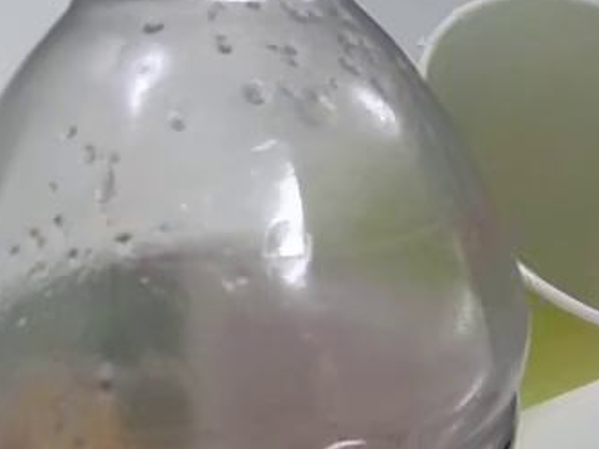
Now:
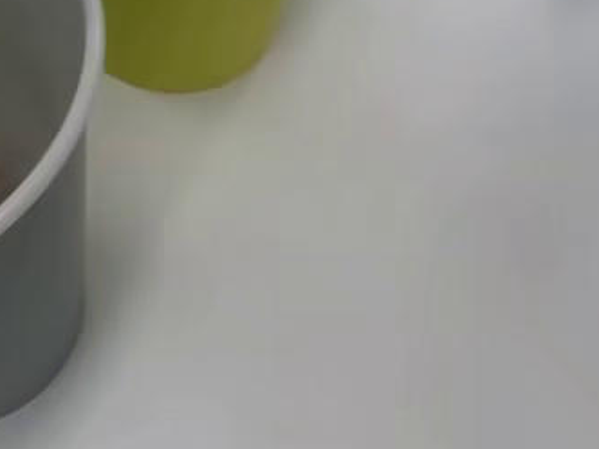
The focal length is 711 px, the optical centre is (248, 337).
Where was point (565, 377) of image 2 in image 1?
out of view
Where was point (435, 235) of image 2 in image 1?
out of view
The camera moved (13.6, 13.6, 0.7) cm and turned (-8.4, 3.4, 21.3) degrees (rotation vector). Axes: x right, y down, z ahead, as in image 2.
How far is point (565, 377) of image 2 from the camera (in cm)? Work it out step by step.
Same point in image 1: out of view, so can't triangulate
Depth ~ 44.6 cm
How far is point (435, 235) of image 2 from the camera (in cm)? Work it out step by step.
Same point in image 1: out of view, so can't triangulate
Depth ~ 47.3 cm
